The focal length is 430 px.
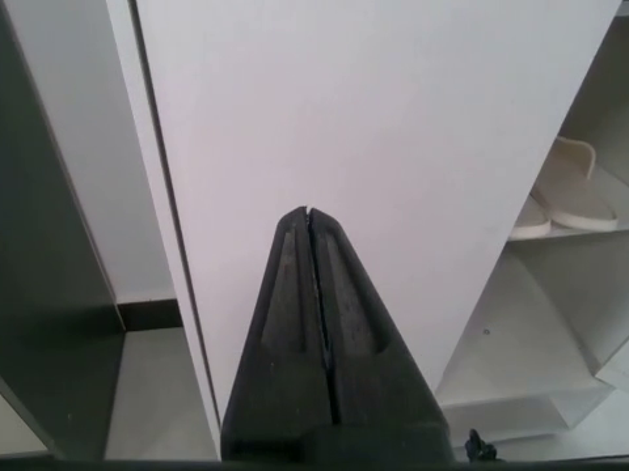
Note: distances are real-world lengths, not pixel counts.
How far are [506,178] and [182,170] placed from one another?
224 millimetres

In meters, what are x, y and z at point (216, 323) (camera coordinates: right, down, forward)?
(-0.084, 0.075, 0.358)

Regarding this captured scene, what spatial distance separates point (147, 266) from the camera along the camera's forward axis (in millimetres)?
693

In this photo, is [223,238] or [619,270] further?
[619,270]

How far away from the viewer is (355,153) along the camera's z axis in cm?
27.6

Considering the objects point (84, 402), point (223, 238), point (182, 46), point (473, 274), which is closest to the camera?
point (182, 46)

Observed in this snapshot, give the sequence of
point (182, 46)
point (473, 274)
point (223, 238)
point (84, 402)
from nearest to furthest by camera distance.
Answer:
point (182, 46), point (223, 238), point (473, 274), point (84, 402)

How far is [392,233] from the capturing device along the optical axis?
1.090 ft

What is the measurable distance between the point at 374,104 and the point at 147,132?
130mm

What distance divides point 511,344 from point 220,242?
1.663 feet

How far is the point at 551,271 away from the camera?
27.17 inches

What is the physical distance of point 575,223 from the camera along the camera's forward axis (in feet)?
1.550

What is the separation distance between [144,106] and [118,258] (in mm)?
515

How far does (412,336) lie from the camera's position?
43.6 cm

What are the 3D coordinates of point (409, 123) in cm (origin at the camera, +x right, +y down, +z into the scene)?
(5.7, -6.8, 27.0)

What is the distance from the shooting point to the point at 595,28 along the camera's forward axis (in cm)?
25.5

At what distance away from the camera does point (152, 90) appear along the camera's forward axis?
21.9cm

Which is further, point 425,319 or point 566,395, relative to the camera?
point 566,395

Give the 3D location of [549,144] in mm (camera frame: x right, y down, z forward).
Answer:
(157, -61, 306)

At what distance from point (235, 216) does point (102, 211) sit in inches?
16.13

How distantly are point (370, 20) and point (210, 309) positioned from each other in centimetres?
23.7

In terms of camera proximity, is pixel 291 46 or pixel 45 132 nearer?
pixel 291 46

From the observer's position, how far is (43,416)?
444 mm
